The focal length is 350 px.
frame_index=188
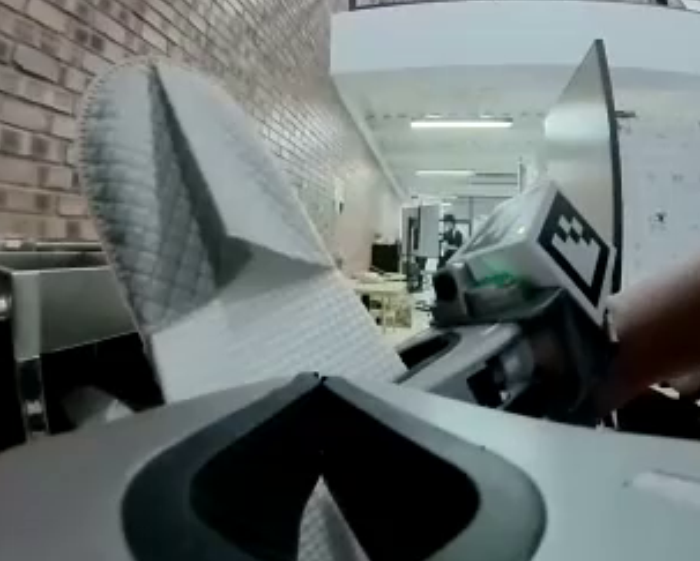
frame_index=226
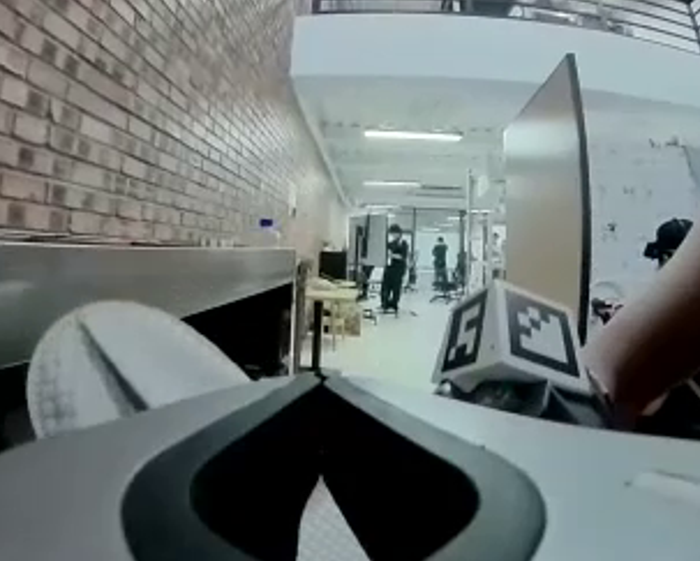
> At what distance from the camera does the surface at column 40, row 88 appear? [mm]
495 millimeters
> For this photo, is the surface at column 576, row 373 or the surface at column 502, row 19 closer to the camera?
the surface at column 576, row 373
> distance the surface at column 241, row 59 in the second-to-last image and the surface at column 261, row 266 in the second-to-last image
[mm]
1587 millimeters
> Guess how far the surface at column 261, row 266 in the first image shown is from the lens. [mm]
141 millimeters
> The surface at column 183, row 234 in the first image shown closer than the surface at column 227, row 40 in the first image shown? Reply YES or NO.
YES
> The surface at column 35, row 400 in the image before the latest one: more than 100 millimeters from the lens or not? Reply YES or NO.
YES
